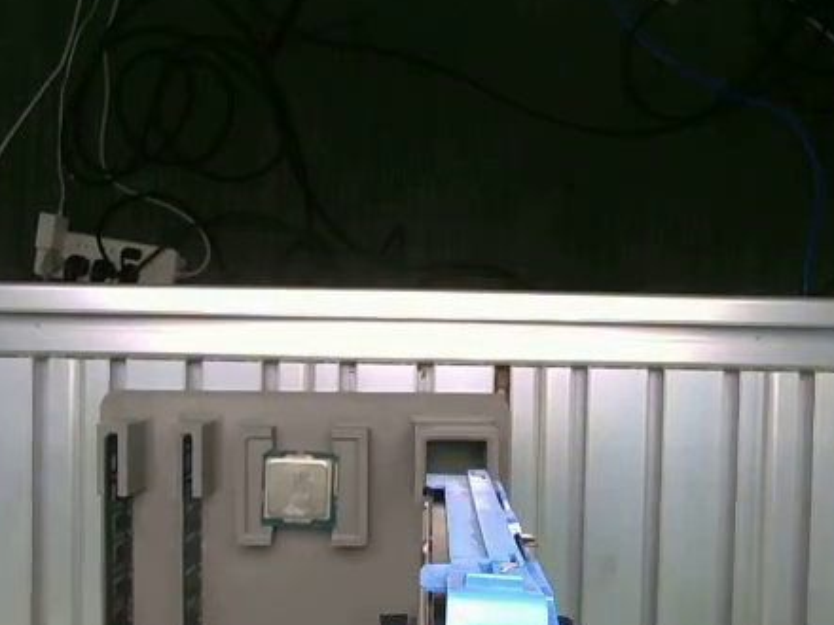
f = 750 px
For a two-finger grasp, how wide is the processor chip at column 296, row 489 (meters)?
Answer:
around 0.036 m
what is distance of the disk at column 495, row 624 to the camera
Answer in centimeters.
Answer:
around 12.8 cm
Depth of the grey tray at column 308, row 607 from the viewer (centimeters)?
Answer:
around 37.8 cm
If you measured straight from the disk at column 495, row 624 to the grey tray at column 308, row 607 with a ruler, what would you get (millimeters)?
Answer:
around 273 mm
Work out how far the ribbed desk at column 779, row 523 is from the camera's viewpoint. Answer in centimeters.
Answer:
around 38.9 cm
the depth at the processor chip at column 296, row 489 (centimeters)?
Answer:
around 36.5 cm
